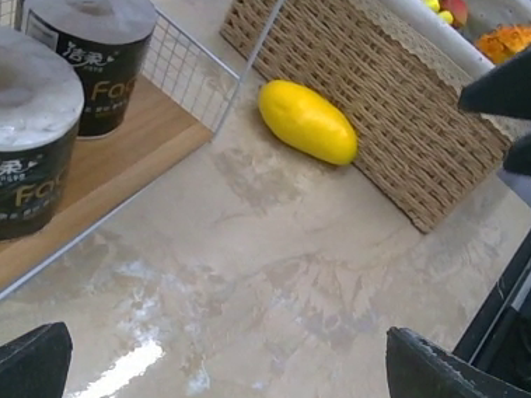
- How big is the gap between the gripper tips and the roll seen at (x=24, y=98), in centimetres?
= 24.0
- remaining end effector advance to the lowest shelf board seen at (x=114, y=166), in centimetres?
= 27.7
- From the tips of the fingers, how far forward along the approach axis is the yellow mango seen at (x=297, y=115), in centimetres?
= 39.2
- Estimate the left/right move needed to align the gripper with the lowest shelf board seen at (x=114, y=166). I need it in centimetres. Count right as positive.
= -10.9
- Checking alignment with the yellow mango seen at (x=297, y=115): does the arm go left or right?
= right
